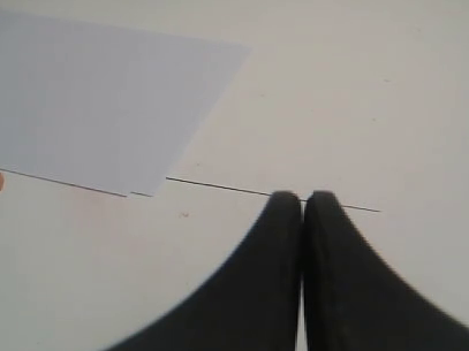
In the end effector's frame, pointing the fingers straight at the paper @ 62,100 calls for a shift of 184 millimetres to the left and 84 millimetres down.
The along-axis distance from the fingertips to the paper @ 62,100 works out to 334 millimetres.
